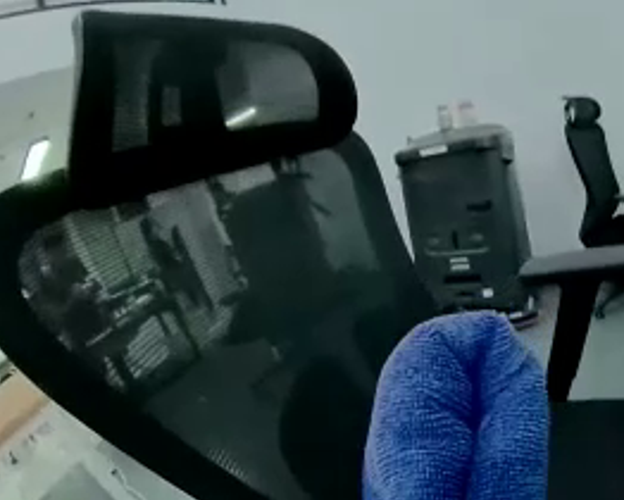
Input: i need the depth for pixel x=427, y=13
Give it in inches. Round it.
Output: 84 inches
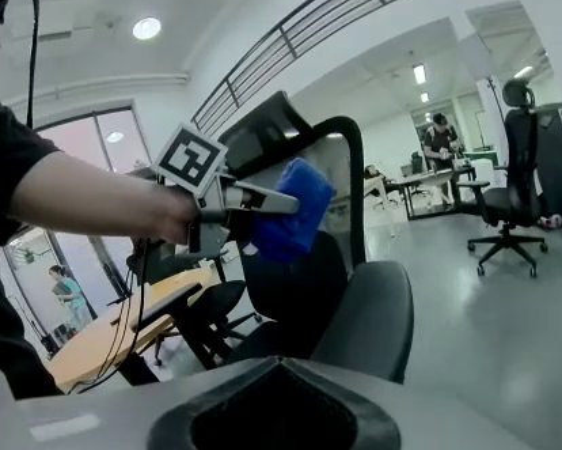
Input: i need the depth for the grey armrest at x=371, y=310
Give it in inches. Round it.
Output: 7 inches
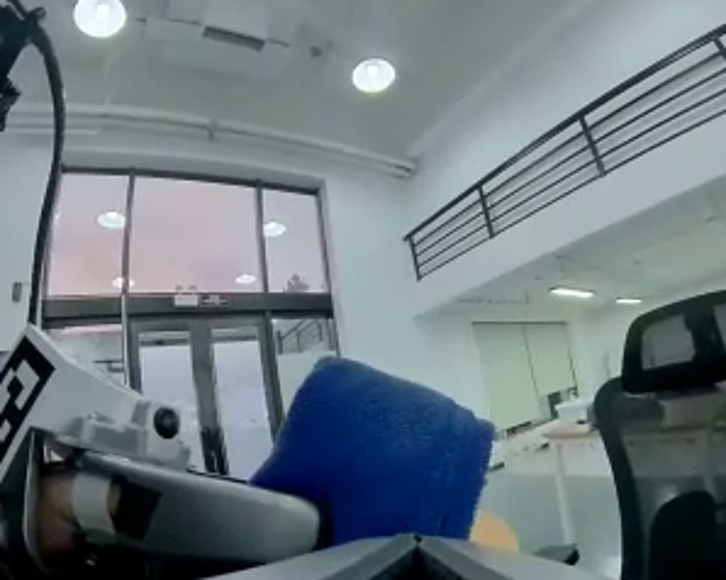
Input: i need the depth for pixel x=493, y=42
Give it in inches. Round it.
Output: 156 inches
